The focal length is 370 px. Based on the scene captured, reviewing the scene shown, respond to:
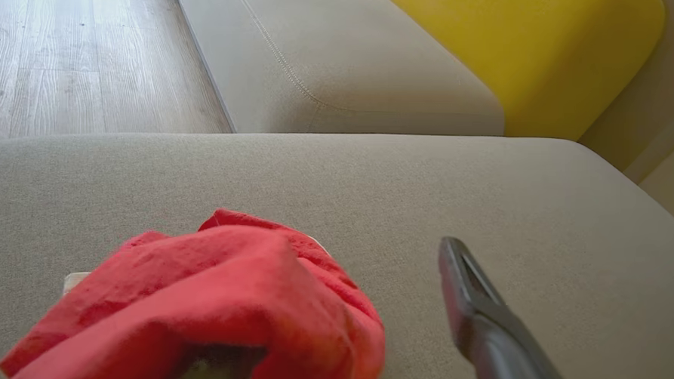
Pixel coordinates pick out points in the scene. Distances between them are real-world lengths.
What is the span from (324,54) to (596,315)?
0.587 metres

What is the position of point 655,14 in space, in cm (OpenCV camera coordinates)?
(65.1, -35.8, 71.3)

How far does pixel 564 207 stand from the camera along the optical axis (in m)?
0.552

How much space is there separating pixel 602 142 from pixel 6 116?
141.2 centimetres

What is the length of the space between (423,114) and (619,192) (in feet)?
1.259

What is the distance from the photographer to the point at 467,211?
1.538 ft

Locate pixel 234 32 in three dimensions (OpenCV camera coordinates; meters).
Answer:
(-0.226, -0.347, 0.847)

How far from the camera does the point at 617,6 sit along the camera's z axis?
690 millimetres

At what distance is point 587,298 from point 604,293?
1.44 inches

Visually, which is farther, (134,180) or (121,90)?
(121,90)

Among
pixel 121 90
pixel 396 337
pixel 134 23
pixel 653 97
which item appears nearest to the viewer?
pixel 396 337

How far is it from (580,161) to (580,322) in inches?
16.91

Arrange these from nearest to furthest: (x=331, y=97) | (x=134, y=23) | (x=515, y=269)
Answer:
1. (x=515, y=269)
2. (x=331, y=97)
3. (x=134, y=23)

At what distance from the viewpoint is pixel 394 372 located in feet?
0.948

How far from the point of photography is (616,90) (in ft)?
2.713

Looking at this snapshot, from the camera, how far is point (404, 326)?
321 mm

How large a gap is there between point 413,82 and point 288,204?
453 millimetres

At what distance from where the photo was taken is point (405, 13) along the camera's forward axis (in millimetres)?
1013

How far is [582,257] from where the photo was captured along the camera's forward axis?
470mm

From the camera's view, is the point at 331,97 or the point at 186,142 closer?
the point at 186,142

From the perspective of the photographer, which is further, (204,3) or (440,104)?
(204,3)

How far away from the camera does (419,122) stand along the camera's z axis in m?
0.719

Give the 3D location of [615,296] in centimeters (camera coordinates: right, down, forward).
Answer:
(34.2, 13.2, 43.6)
